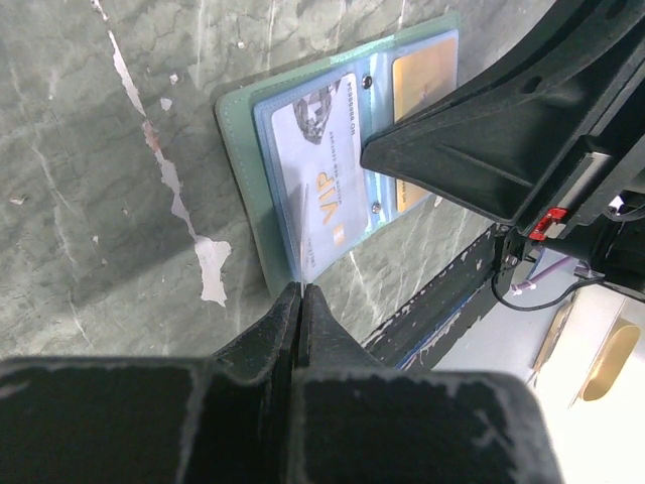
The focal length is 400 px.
1. Do you think the spot at pixel (537,194) or the spot at pixel (147,250) is closer to the camera?
the spot at pixel (147,250)
2. Give me the depth of the spot at pixel (380,123).
~20.3 cm
3. The spot at pixel (593,71) or the spot at pixel (223,344), which one's closer?
the spot at pixel (593,71)
4. Estimate depth: the spot at pixel (552,234).
~18.3 cm
5. Has the spot at pixel (428,270) got more than 40 cm of space between it and the camera? Return a boolean.
false
6. How far from the spot at pixel (428,270) is the spot at pixel (593,71)?
~18.9 cm
